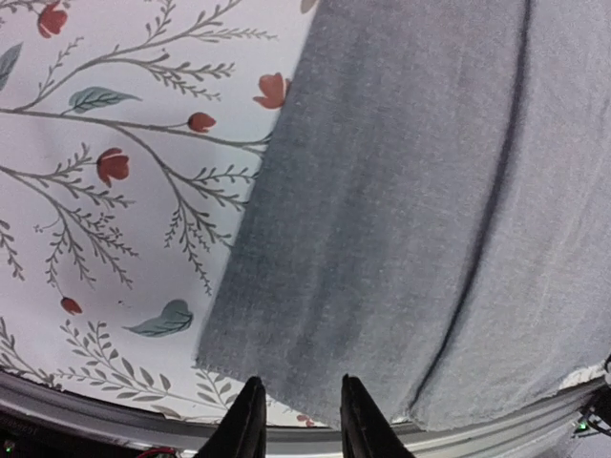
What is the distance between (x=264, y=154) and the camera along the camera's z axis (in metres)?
0.10

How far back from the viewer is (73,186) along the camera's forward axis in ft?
0.29

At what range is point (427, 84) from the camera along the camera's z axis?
108mm

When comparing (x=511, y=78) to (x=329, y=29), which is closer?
(x=329, y=29)

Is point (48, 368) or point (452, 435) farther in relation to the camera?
point (452, 435)

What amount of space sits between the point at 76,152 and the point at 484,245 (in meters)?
0.17

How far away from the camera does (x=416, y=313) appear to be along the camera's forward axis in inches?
5.53

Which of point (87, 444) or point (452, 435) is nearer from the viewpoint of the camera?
point (87, 444)

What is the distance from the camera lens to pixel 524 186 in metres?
0.13

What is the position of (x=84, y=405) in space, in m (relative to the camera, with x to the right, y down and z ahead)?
(-0.104, 0.086, 0.115)

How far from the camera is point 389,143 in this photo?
11.2 cm

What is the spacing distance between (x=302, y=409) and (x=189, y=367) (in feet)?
0.19

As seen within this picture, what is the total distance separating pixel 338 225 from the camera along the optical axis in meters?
0.12

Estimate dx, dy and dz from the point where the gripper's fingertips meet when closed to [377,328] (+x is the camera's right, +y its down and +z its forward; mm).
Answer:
(33, -6, 42)

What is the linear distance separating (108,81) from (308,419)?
169 mm

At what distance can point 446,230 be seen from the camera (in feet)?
0.43

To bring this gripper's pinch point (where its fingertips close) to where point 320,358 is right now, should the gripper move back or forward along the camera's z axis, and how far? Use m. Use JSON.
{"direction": "forward", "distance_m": 0.038}

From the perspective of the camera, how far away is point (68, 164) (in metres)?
0.09

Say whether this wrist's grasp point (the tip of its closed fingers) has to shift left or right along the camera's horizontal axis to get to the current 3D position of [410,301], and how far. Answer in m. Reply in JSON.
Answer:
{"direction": "right", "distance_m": 0.048}

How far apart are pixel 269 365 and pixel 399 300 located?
6.2cm

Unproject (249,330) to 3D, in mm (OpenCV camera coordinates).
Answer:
(-20, 41, 120)

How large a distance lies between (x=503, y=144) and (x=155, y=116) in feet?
0.46

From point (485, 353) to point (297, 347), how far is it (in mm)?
116

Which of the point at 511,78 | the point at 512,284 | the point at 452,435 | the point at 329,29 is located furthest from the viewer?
the point at 452,435

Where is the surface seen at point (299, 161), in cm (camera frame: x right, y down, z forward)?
(-0.1, -2.1, 10.6)

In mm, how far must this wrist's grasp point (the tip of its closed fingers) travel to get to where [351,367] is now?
52

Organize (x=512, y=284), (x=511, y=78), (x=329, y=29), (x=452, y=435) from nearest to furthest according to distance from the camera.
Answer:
(x=329, y=29) → (x=511, y=78) → (x=512, y=284) → (x=452, y=435)
